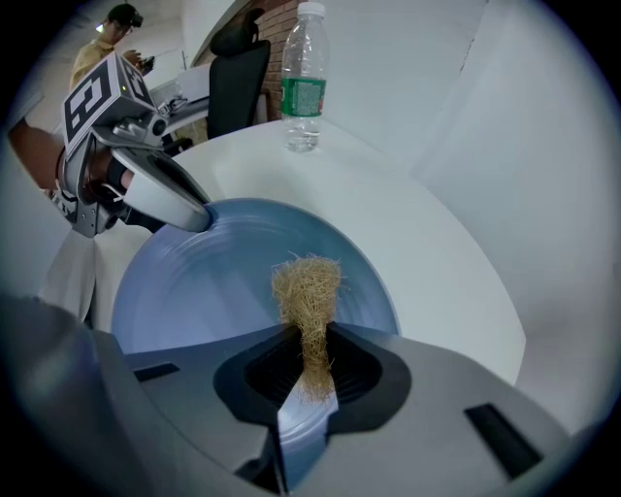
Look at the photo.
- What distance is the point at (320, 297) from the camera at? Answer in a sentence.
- That's 10 cm.
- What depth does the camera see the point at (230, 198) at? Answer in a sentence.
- It's roughly 17 cm from the lens.
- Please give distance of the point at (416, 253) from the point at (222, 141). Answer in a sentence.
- I'd say 40 cm.
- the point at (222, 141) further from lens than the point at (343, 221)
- Yes
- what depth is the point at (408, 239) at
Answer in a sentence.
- It's roughly 16 cm from the lens.
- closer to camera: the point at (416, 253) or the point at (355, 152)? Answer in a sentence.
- The point at (416, 253) sits closer.
